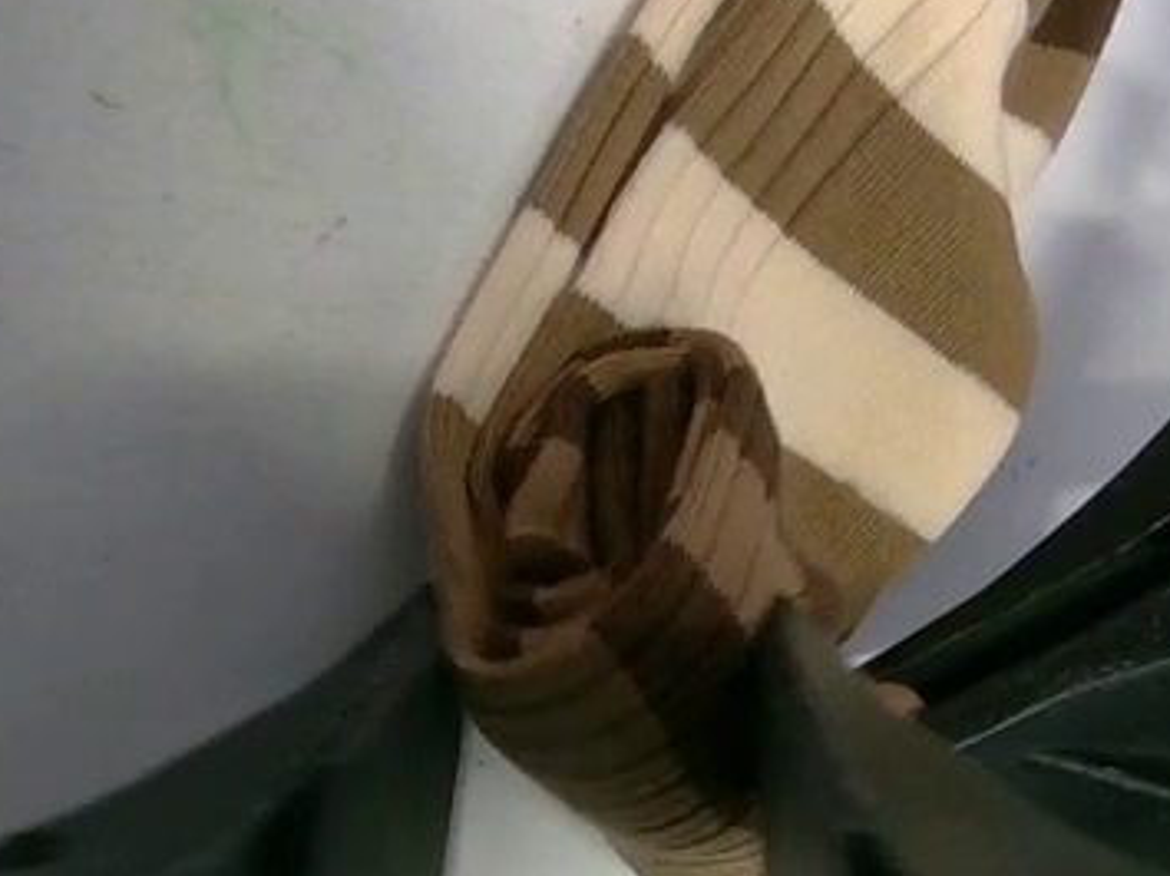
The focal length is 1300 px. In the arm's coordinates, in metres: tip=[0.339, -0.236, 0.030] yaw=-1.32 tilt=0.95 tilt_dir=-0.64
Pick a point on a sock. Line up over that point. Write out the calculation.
Sock: at (735, 375)
Going straight down, the gripper lands at: (608, 618)
Error right in the picture ≈ 0.018 m
Error up in the picture ≈ 0.026 m
Picture right, in the arm's axes = (cos(yaw), sin(yaw)) = (cos(-1.32), sin(-1.32)) = (0.248, -0.969)
Picture up, in the arm's axes = (-sin(yaw), cos(yaw)) = (0.969, 0.248)
Move = error right * picture right + error up * picture up = 0.018 * (0.248, -0.969) + 0.026 * (0.969, 0.248) = (0.030, -0.011) m
Goal = tip + move = (0.339, -0.236) + (0.030, -0.011) = (0.369, -0.247) m
Distance to move = sqrt(0.030^2 + (-0.011)^2) = 0.032 m
Lined up before the move (within 0.02 m)? 0.032 >= 0.02, so no
